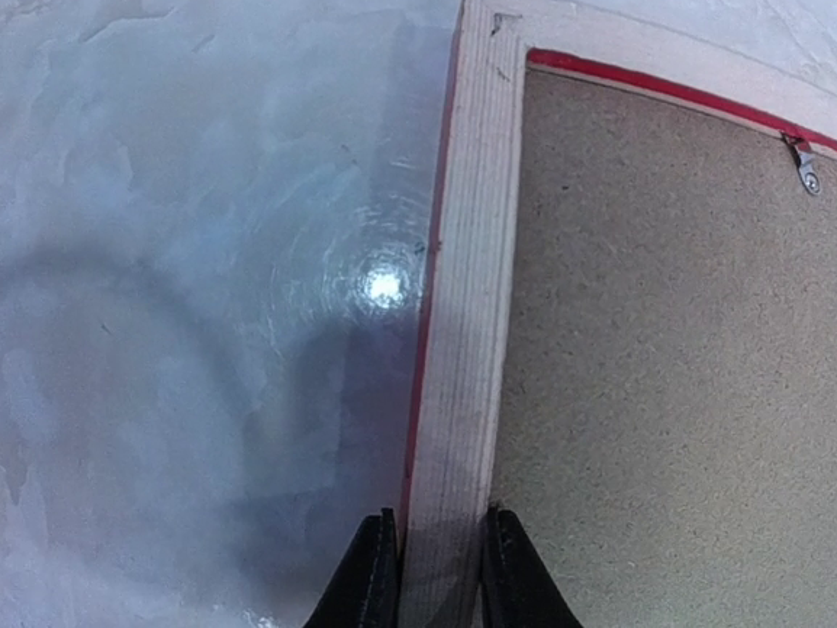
What is the two-direction offset between the gripper axis and the small metal clip? No need to be exact. Don't use digits. Answer: Four inches to the right; three inches up
Tool tip moves 4 inches along its heading. Still short of the small metal clip afterwards? Answer: No
